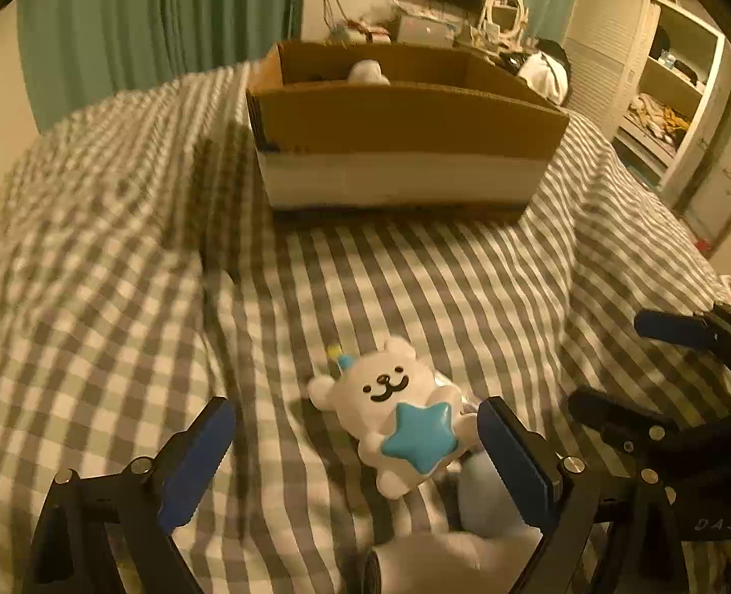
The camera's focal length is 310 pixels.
### Quick one: depth of the checked bedspread at pixel (113, 271)?
Options: 73cm | 23cm | 13cm | 41cm
13cm

### How much distance separates the camera from the point at (385, 247)?
Options: 9cm | 32cm | 21cm | 14cm
21cm

### Estimate the true distance between the checked bedspread at pixel (113, 271) and the white bear toy at pixel (397, 413).
Options: 48cm | 28cm | 16cm
16cm

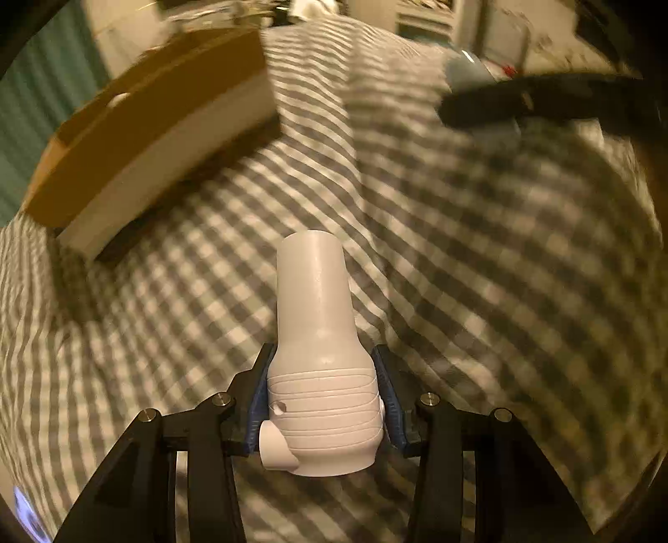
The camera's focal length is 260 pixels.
### Quick one: depth of the box at pixel (146, 138)?
Options: 8cm | 12cm | 5cm
12cm

### How much distance separates the camera from the point at (279, 357)?
Options: 14cm | 9cm | 7cm
9cm

### Estimate the true distance between the box at pixel (146, 138) and the point at (390, 202).
Options: 71cm | 28cm | 18cm | 45cm
18cm

